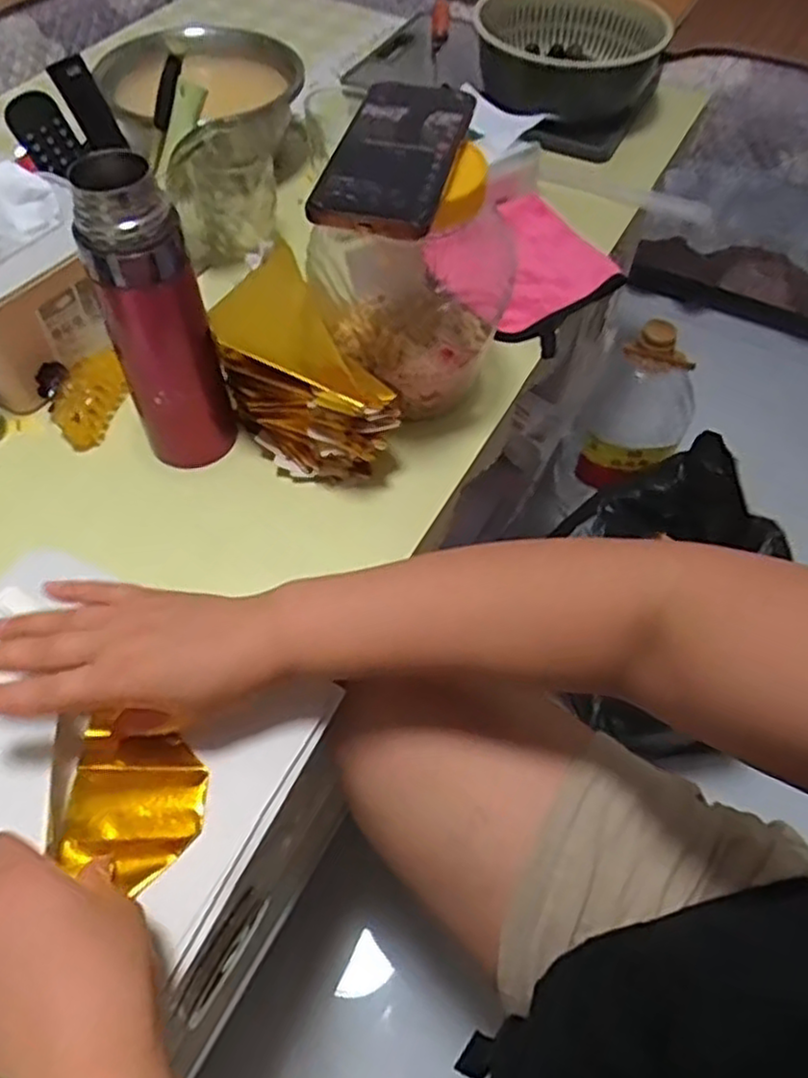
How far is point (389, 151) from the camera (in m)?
0.440
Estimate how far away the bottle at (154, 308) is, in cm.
48.0
